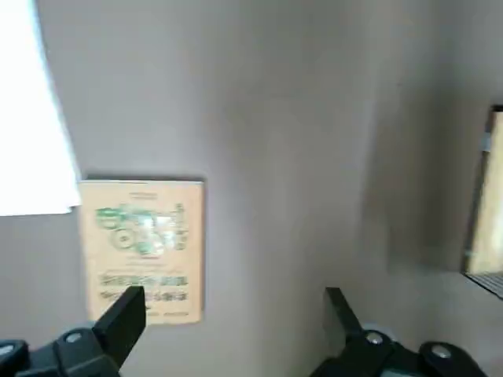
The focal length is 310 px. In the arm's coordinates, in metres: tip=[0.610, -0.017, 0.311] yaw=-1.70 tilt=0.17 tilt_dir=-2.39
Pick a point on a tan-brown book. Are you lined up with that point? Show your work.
Tan-brown book: at (142, 251)
Where the gripper would land: (223, 178)
Error right in the image ≈ -0.124 m
Error up in the image ≈ -0.106 m
Image right, in the arm's axes = (cos(yaw), sin(yaw)) = (cos(-1.70), sin(-1.70)) = (-0.129, -0.992)
Image up, in the arm's axes = (-sin(yaw), cos(yaw)) = (0.992, -0.129)
Move = error right × image right + error up × image up = -0.124 × (-0.129, -0.992) + (-0.106) × (0.992, -0.129) = (-0.089, 0.137) m
Target = tip + move = (0.610, -0.017) + (-0.089, 0.137) = (0.521, 0.120) m
Distance to move = √((-0.089)² + 0.137²) = 0.163 m
Lined up (within 0.02 m)? 0.163 ≥ 0.02, so no
